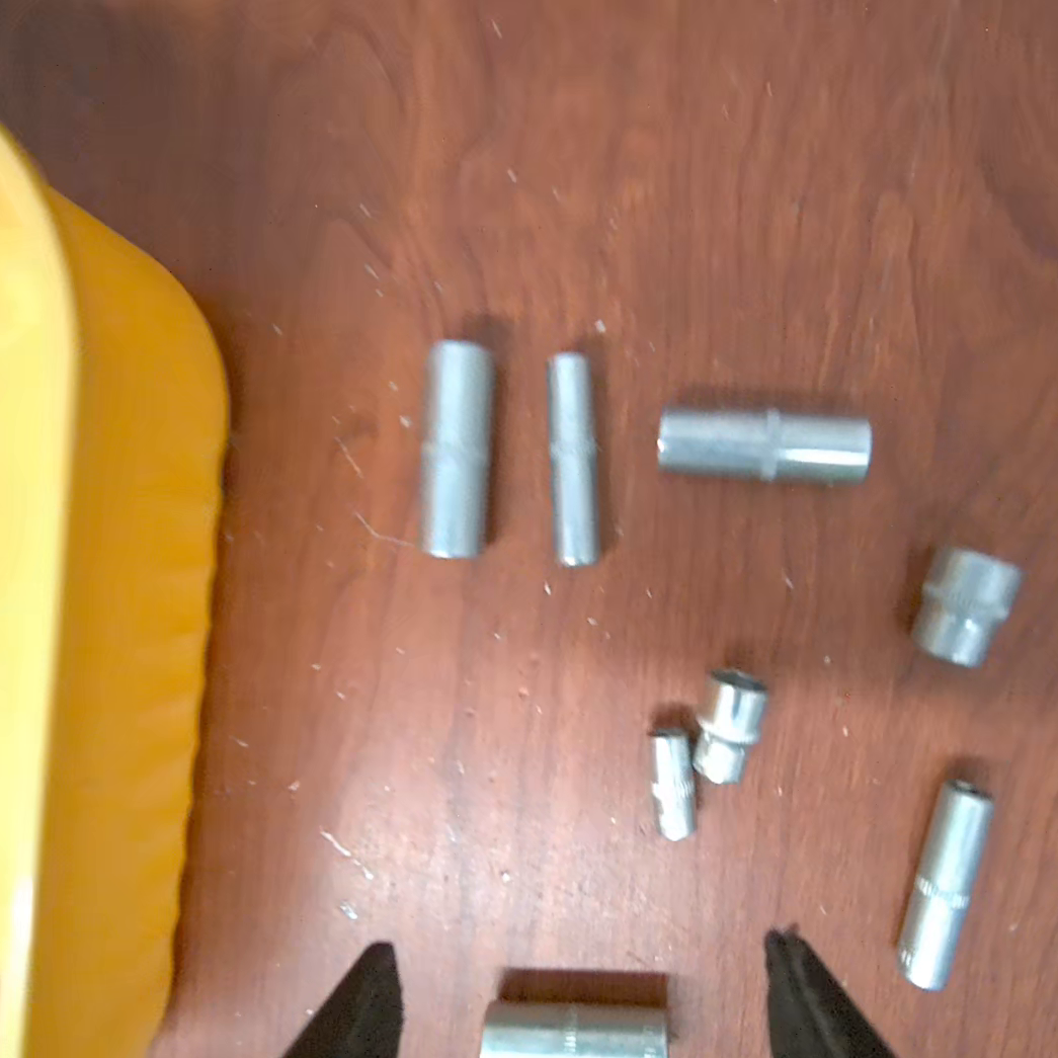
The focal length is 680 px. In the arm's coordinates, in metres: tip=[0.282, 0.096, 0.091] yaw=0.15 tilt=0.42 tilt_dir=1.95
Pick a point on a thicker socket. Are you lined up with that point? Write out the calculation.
Thicker socket: at (575, 1043)
Going straight down, the gripper lands at: (635, 788)
Error right in the image ~ -0.014 m
Error up in the image ~ -0.057 m
Image right, in the arm's axes = (cos(yaw), sin(yaw)) = (cos(0.15), sin(0.15)) = (0.989, 0.149)
Image up, in the arm's axes = (-sin(yaw), cos(yaw)) = (-0.149, 0.989)
Move = error right * image right + error up * image up = -0.014 * (0.989, 0.149) + (-0.057) * (-0.149, 0.989) = (-0.005, -0.058) m
New position = tip + move = (0.282, 0.096) + (-0.005, -0.058) = (0.277, 0.038) m
Distance to move = sqrt((-0.005)**2 + (-0.058)**2) = 0.058 m
Lined up (within 0.02 m)? 0.058 >= 0.02, so no
